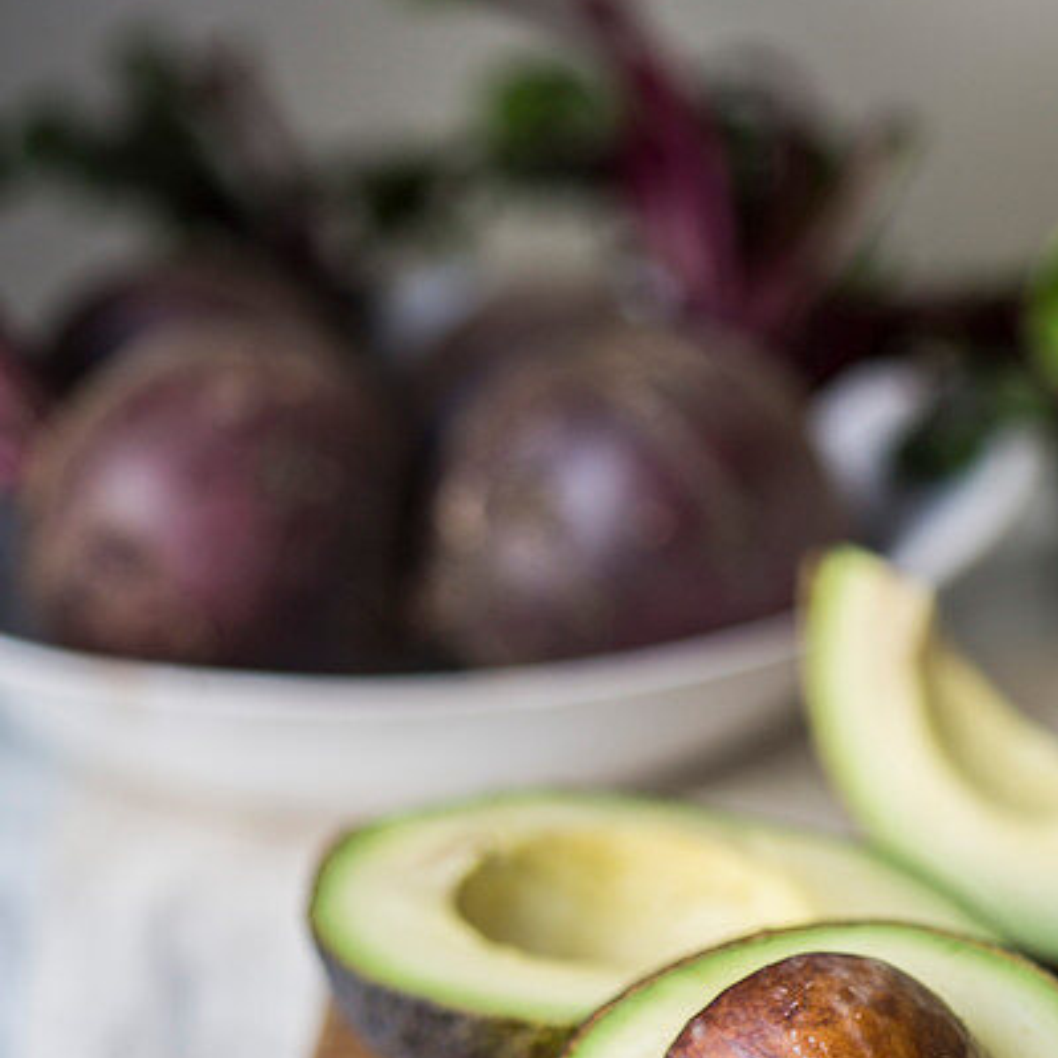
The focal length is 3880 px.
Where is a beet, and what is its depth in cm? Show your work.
Pixel: (619, 499)
Opposite edges: (417, 582), (804, 428)
Apparent span = sqrt((804 - 417)^2 + (582 - 428)^2) = 417 px
True span: about 8.6 cm
Depth = focal length * true span / apparent span = 3880 * 8.6 / 417 = 80.0 cm
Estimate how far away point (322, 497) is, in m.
0.80
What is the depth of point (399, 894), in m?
0.65
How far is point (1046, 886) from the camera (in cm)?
69.5
